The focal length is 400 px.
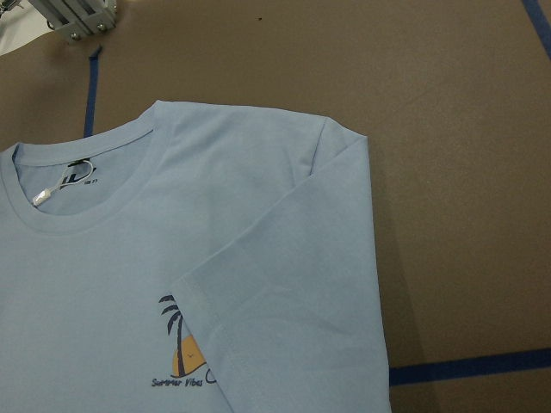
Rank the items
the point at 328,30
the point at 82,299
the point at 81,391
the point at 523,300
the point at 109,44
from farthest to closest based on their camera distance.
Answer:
the point at 109,44, the point at 328,30, the point at 82,299, the point at 81,391, the point at 523,300

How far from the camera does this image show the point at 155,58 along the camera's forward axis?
0.405 meters

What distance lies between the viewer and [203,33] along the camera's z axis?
1.308 ft

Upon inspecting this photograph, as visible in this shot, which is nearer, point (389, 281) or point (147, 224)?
point (389, 281)

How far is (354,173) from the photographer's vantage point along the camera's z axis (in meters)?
0.289

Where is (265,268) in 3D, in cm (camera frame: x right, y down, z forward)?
(-0.8, 4.6, 28.6)

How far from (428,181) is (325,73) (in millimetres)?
130

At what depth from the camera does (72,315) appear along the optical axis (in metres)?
0.321

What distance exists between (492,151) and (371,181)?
0.276 ft

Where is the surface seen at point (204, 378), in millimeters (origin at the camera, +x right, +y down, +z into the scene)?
(-49, 118, 272)

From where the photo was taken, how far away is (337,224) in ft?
0.910

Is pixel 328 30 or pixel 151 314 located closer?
pixel 151 314

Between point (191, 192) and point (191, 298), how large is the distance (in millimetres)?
89

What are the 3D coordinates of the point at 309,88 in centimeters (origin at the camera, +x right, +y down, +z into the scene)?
(2.8, -10.0, 33.9)

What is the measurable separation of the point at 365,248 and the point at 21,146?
1.207 ft

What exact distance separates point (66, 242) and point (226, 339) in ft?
0.586

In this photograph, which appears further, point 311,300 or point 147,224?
point 147,224

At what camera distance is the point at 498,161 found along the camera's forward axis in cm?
27.2

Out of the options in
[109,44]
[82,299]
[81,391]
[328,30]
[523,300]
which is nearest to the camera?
[523,300]

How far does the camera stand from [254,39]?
377 millimetres

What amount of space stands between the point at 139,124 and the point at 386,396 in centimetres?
30.7

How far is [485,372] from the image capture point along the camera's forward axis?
0.229 metres

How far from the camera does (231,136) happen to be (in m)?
0.341
